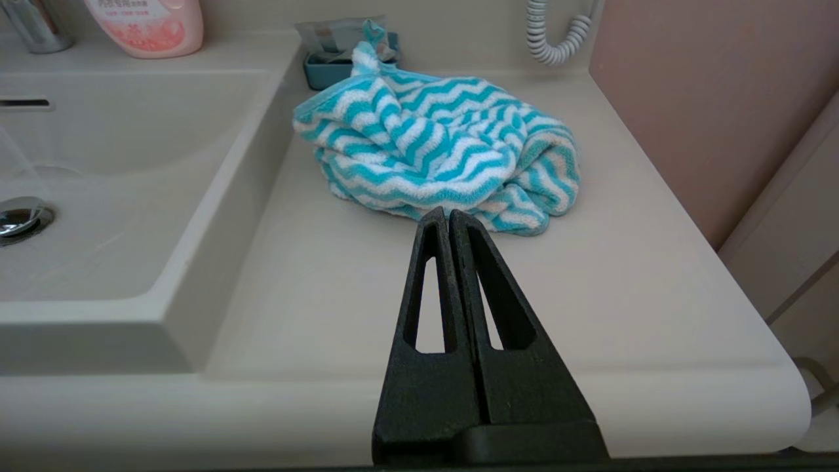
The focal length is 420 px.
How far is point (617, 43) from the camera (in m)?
0.53
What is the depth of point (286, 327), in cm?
30.3
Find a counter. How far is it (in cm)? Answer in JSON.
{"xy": [328, 295], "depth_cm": 32.0}
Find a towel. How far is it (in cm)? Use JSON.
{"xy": [439, 143], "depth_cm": 30.9}
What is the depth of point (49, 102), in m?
0.46
